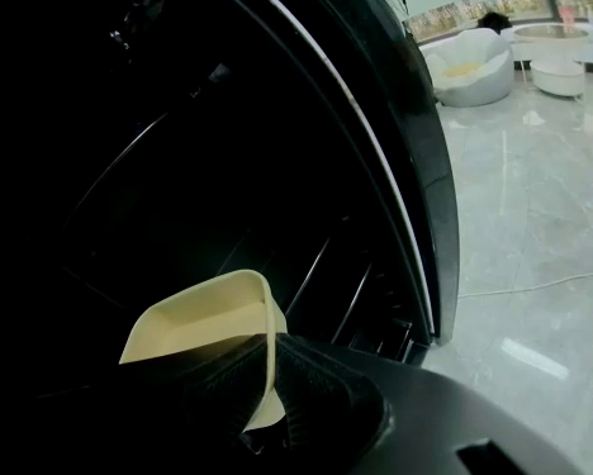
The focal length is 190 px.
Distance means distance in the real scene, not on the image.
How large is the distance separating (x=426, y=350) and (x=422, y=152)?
74.4 centimetres

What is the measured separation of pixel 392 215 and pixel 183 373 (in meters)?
0.22

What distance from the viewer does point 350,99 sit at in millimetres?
129

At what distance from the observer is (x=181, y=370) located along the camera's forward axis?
55 millimetres

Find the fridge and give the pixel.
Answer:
[93, 146]

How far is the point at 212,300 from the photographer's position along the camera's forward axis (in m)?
0.16

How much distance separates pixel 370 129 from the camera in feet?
0.48

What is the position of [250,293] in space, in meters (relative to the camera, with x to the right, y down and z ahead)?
(-0.039, 0.047, 0.156)

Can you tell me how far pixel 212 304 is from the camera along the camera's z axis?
0.17m

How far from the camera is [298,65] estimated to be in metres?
0.11

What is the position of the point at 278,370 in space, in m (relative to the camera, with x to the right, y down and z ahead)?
(-0.009, 0.077, 0.097)

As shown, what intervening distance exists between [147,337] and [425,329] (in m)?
0.63

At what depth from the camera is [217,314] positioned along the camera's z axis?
17.0 centimetres

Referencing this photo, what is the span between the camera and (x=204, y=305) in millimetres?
165

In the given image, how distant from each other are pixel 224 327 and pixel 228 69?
0.23m
